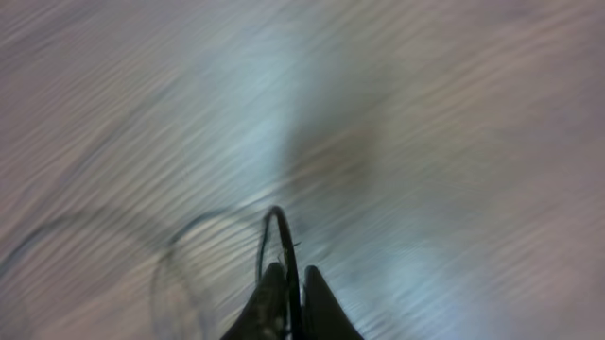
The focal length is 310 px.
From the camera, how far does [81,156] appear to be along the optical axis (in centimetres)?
27.0

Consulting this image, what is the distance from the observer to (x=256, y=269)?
0.29 m

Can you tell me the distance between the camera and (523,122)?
26.7cm

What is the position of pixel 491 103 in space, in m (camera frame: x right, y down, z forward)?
(0.166, -0.057, 0.264)

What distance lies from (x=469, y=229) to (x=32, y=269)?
41.3 centimetres

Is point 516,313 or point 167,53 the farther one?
point 516,313

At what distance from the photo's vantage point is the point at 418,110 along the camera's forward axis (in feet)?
0.87

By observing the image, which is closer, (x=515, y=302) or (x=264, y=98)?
(x=264, y=98)

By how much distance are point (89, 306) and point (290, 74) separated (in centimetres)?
29.3

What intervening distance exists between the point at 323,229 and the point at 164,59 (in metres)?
0.20

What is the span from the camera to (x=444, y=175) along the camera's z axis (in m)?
0.28

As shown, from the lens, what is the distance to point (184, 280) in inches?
11.45

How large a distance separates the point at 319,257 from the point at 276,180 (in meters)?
0.08

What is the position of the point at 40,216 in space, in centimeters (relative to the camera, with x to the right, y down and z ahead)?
(-23.9, 4.4, 27.9)

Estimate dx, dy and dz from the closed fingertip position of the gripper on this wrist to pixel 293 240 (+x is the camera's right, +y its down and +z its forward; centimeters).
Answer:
(-0.6, 3.2, 19.0)

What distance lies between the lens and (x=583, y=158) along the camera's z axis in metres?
0.27

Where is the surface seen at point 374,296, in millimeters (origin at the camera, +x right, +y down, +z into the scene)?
(72, 123, 294)

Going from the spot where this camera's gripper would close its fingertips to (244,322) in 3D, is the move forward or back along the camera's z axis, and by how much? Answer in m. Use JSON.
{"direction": "back", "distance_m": 0.033}

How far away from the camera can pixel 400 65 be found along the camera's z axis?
0.26m

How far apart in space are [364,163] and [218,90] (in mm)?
142

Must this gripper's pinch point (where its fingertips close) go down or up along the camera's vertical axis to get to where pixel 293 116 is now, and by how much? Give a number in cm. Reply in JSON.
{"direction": "up", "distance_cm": 8.0}

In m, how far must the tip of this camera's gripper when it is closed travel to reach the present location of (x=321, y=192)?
0.18

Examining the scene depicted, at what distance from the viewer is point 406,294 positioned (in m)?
0.29

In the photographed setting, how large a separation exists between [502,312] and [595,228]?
11.6cm

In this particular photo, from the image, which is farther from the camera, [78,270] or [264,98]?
[78,270]
